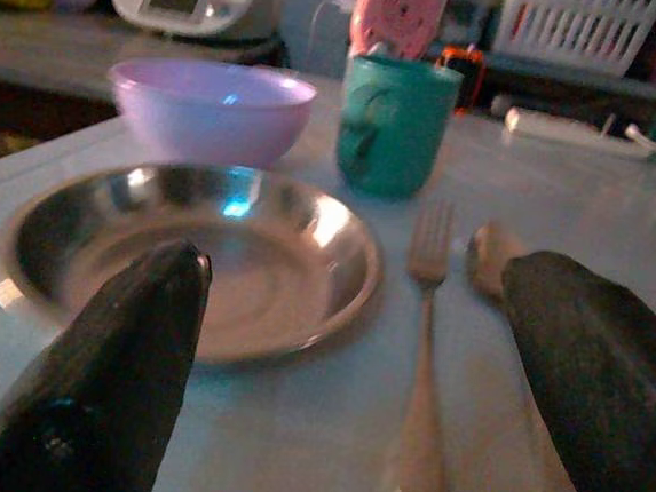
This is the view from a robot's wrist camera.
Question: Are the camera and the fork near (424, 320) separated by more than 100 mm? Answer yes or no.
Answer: Yes.

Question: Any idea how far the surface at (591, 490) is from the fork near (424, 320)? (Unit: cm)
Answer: 14.2 cm.

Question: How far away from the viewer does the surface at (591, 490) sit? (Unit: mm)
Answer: 69 mm.

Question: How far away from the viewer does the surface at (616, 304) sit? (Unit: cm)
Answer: 7.0 cm.

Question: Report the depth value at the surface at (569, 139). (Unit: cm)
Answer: 63.0 cm.

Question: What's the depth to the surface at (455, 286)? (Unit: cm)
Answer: 23.9 cm.

